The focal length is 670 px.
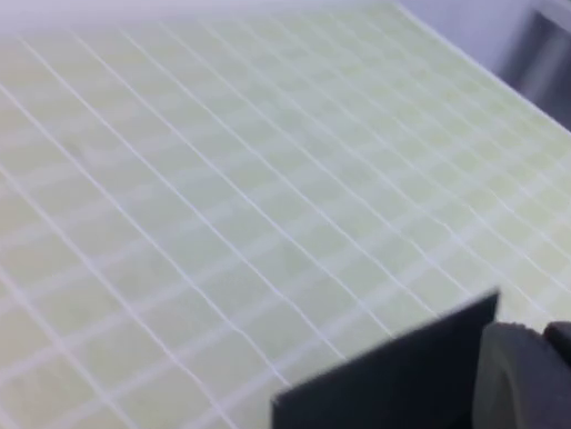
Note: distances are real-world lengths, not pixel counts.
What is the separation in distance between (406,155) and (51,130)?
1.044 ft

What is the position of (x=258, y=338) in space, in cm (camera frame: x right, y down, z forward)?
(-1.7, 7.7, 41.6)

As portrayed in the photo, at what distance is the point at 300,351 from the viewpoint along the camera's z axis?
1.376ft

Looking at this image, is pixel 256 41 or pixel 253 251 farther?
pixel 256 41

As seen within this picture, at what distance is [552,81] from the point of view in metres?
1.367

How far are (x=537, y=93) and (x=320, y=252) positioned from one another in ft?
3.456

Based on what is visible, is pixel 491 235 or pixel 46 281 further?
pixel 491 235

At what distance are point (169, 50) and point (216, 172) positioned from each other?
18.7cm

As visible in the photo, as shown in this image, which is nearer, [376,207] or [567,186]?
[376,207]

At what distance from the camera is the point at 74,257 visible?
1.399ft

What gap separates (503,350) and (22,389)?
0.311 meters

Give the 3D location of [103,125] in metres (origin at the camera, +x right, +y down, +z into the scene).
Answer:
(-0.145, -0.071, 0.538)

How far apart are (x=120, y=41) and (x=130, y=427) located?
0.408 m

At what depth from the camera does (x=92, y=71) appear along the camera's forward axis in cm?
59.0

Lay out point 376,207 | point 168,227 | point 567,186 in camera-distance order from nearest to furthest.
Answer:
point 168,227, point 376,207, point 567,186

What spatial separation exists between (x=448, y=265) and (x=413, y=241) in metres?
0.032

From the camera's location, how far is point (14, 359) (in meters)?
0.362

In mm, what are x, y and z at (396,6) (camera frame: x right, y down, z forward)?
(151, -284, 930)

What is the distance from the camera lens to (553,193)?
67.1 centimetres

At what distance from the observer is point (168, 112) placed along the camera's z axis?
57.7 cm

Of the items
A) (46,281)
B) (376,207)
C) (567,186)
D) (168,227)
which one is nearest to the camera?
(46,281)

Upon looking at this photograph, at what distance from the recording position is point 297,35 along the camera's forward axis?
2.539ft

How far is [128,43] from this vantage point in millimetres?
644
